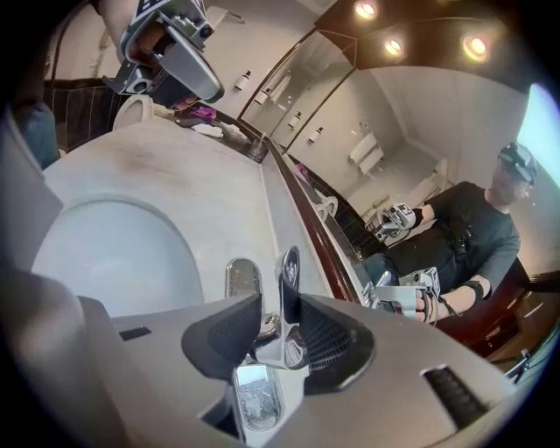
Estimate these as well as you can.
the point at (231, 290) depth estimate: 19.0 cm
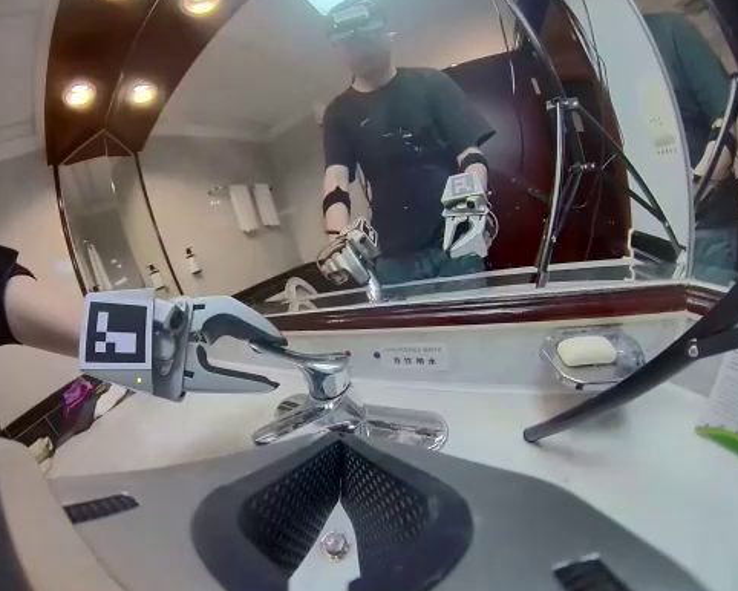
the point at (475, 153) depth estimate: 62.9 cm
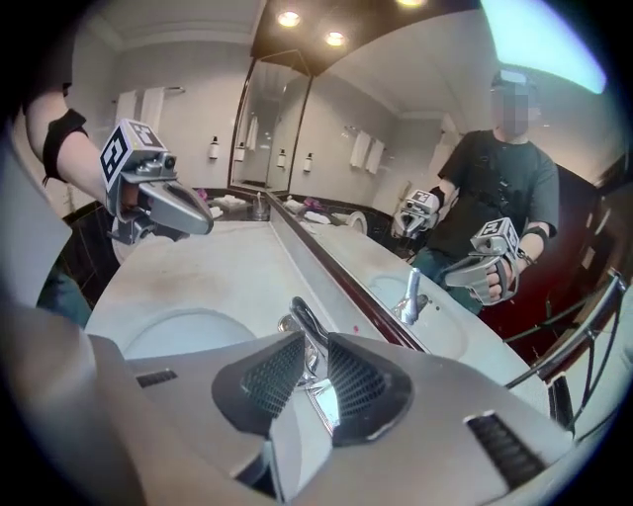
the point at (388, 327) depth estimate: 20.0 cm
